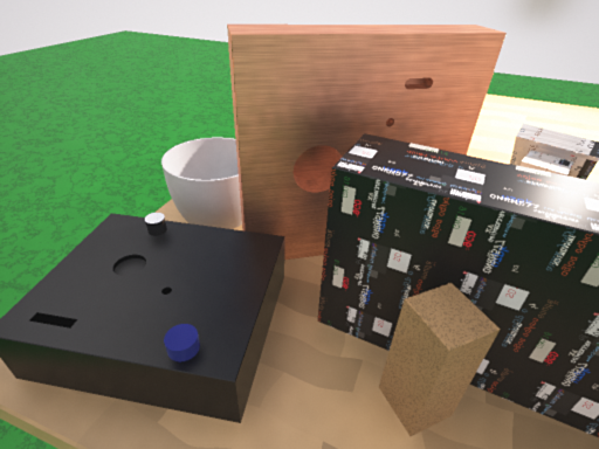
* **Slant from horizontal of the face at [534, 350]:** 90°
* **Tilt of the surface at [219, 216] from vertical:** 13°
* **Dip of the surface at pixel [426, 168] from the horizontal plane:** 0°
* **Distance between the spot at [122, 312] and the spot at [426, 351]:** 205 millimeters
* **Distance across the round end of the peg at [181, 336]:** 21 millimeters
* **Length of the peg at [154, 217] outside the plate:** 14 millimeters
